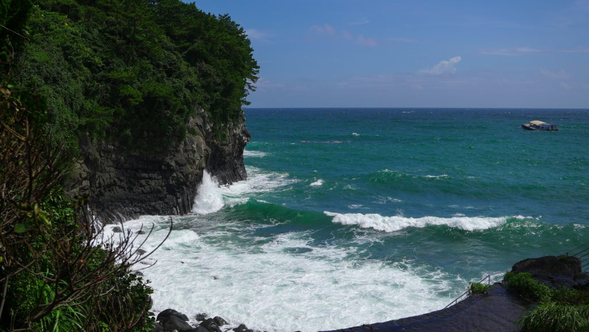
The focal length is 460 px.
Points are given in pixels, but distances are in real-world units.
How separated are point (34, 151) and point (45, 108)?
6.20 m

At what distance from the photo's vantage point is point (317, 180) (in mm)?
38344

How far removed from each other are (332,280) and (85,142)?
1268cm

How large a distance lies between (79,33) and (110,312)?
18230 millimetres

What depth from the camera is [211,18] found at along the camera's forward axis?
33.1 meters

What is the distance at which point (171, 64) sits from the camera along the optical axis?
27.3 m

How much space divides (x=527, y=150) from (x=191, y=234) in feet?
171

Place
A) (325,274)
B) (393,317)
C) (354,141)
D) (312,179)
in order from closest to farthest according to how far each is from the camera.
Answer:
1. (393,317)
2. (325,274)
3. (312,179)
4. (354,141)

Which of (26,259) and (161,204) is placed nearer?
(26,259)

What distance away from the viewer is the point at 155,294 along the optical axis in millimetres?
15719

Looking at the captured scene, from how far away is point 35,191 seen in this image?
18.4 feet

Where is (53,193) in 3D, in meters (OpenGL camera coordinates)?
(-5.01, -0.57, -9.62)

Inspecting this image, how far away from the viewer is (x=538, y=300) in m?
13.2

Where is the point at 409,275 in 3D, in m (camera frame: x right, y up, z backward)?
(4.50, -4.29, -18.16)

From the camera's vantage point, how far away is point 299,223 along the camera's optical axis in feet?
84.4

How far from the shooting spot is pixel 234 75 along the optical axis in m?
32.6

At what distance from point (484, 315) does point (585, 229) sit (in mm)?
16578

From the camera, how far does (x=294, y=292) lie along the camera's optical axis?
16141 millimetres

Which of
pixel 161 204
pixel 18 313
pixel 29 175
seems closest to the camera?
pixel 29 175

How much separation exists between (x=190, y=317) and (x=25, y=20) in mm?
10261

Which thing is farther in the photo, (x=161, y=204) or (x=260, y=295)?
(x=161, y=204)

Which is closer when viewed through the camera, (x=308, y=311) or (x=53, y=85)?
(x=308, y=311)

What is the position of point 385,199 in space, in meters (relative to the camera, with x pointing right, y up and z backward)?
(6.32, -2.33, -32.12)
